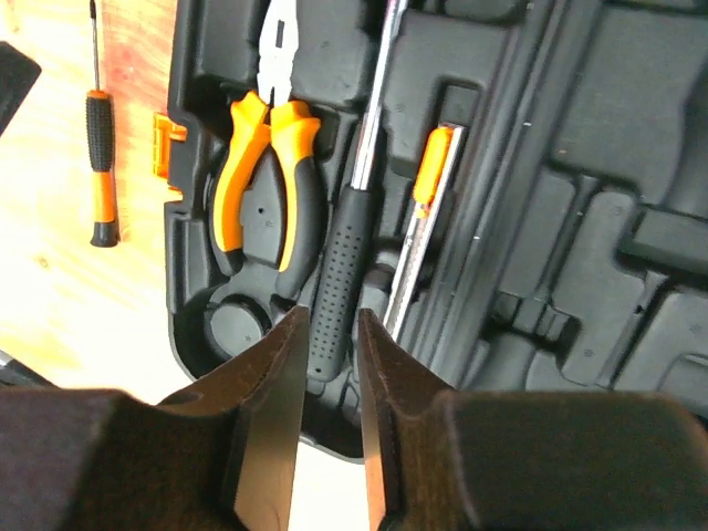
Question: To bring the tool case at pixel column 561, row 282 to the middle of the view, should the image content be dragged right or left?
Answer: left

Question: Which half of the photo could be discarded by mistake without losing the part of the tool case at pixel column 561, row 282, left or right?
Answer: left

